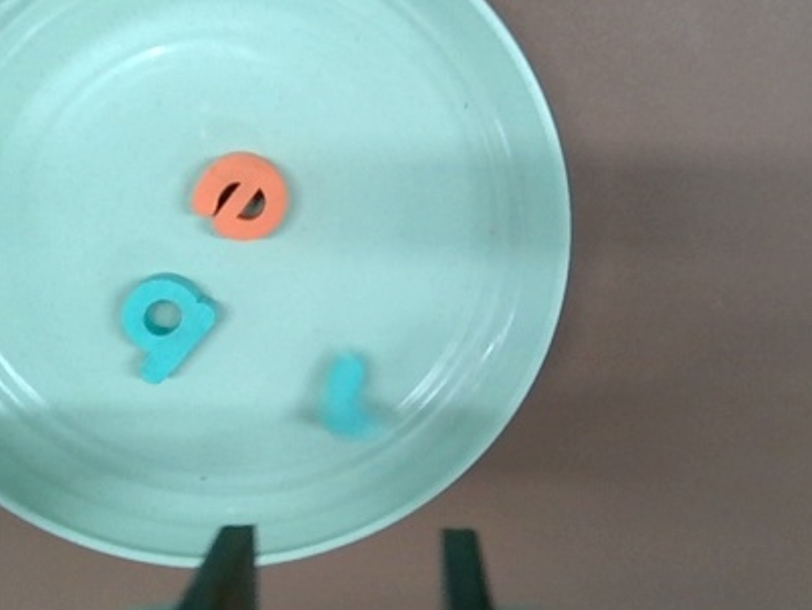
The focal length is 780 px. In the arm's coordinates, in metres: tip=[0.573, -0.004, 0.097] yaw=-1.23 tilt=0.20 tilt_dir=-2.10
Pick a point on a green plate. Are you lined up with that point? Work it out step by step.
Green plate: pixel (152, 23)
Spot straight below the gripper: (328, 399)
Error right in the image: about -0.044 m
Error up in the image: about 0.115 m
Image right, in the arm's axes = (cos(yaw), sin(yaw)) = (cos(-1.23), sin(-1.23)) = (0.334, -0.942)
Image up, in the arm's axes = (-sin(yaw), cos(yaw)) = (0.942, 0.334)
Move = error right * image right + error up * image up = -0.044 * (0.334, -0.942) + 0.115 * (0.942, 0.334) = (0.094, 0.080) m
Goal = tip + move = (0.573, -0.004) + (0.094, 0.080) = (0.667, 0.076) m
Length of the move = sqrt(0.094^2 + 0.080^2) = 0.123 m
Lined up (within 0.02 m)? 0.123 >= 0.02, so no
